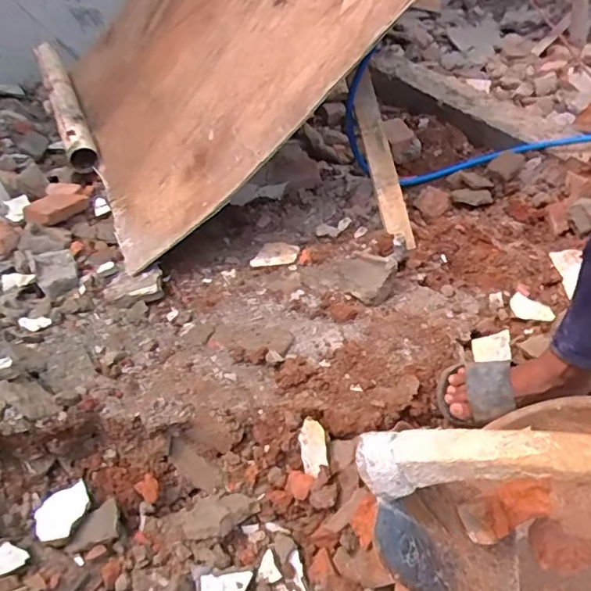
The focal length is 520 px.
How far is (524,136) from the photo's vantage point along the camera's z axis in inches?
59.30

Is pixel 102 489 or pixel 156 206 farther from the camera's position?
pixel 156 206

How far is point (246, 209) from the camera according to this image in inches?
57.05

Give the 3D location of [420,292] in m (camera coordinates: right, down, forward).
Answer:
(0.260, -0.006, 1.092)

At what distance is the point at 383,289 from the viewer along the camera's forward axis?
3.505ft

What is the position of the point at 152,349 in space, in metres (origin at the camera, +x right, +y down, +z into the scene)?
(-0.276, 0.103, 1.008)

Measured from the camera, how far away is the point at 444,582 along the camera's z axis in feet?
1.76

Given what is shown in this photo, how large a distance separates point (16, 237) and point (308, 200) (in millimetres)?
736

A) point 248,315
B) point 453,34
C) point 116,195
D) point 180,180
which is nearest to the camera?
point 248,315

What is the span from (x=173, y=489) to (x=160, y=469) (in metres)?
0.04

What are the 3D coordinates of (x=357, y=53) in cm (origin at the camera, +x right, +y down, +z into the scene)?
(12.6, -48.9, 105.7)

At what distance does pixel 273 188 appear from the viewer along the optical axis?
146.3 centimetres

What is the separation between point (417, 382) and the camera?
883 mm

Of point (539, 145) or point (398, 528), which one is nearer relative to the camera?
point (398, 528)

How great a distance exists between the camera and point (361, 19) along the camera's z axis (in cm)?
106.3

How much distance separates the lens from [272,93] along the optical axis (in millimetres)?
1152

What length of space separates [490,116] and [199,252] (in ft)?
3.31

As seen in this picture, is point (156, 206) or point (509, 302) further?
point (156, 206)

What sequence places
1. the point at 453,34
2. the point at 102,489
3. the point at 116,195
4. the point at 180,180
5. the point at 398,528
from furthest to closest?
the point at 453,34
the point at 116,195
the point at 180,180
the point at 102,489
the point at 398,528

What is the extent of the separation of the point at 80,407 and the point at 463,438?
2.108 ft

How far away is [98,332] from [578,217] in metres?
1.10

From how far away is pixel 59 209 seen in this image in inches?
53.43

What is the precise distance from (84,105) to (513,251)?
1484 mm
